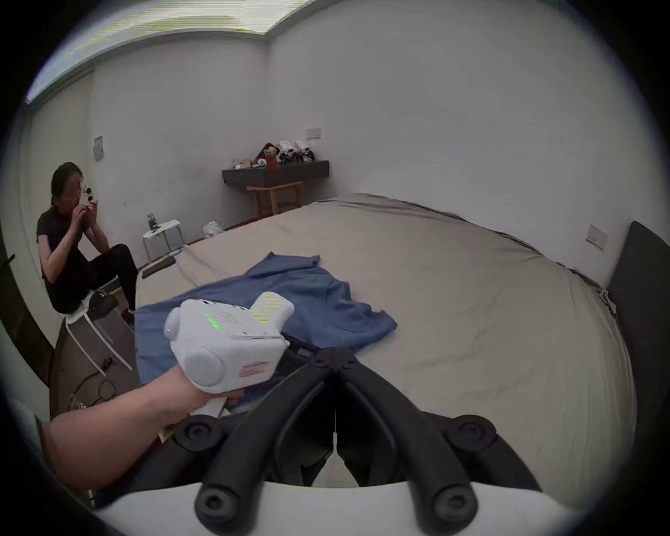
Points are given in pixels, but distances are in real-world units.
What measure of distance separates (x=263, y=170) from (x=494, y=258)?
139.6 centimetres

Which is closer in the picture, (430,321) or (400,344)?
(400,344)

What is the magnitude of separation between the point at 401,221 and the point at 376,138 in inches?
27.12

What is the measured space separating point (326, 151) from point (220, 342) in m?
1.678

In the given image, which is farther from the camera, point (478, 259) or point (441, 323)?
point (478, 259)

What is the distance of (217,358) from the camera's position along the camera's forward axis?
13.6 cm

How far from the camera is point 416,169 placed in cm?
108.5

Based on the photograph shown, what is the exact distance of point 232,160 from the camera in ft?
5.501

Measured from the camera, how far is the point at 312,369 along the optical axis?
3.36 inches

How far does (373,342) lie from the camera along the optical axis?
367mm

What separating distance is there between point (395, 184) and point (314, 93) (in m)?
1.079

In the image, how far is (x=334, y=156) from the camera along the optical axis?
4.718ft

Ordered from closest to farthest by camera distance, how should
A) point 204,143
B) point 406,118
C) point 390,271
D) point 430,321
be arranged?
point 430,321 → point 390,271 → point 406,118 → point 204,143

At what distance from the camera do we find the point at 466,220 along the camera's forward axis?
3.292 feet

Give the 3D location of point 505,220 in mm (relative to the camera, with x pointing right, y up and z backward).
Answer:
(964, 275, -830)

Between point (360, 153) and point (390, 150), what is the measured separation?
0.249m

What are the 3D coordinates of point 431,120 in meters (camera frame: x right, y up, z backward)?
(0.564, 0.870, -0.861)

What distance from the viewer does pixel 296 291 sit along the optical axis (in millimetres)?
490

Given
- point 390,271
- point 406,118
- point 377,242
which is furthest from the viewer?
point 406,118

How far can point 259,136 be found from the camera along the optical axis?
1735 mm

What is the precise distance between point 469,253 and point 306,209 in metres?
0.868

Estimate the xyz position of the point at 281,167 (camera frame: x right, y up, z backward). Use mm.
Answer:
(-370, 698, -1225)

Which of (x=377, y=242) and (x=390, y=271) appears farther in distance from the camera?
(x=377, y=242)
